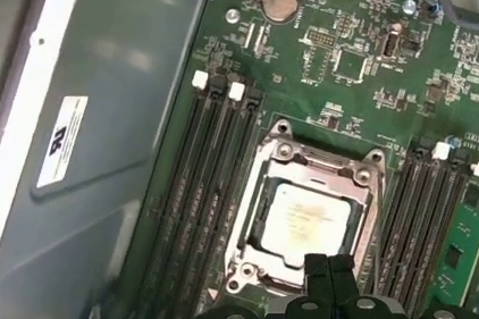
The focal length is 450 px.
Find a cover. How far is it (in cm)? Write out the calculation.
Position in the image: (317, 158)
Endpoints: (239, 205), (370, 247)
Apparent size = √((370 − 239)² + (247 − 205)²) = 138 px
True size ≈ 7.8 cm
Distance = focal length × true size ÷ apparent size = 450 × 7.8 ÷ 138 = 25.4 cm
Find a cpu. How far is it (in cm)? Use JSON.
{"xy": [303, 221], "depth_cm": 24.8}
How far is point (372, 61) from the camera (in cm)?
25.8
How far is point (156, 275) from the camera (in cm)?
25.4
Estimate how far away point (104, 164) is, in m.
0.188
